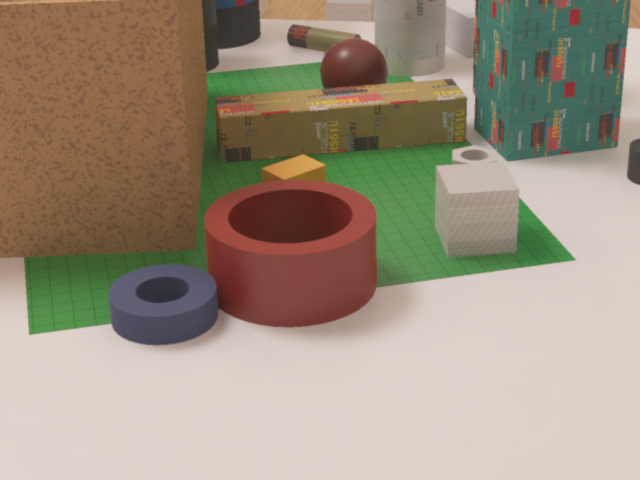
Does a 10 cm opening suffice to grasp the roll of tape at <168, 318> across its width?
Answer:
yes
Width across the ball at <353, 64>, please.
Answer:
5.3 cm
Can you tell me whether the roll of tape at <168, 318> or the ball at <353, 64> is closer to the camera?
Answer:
the roll of tape
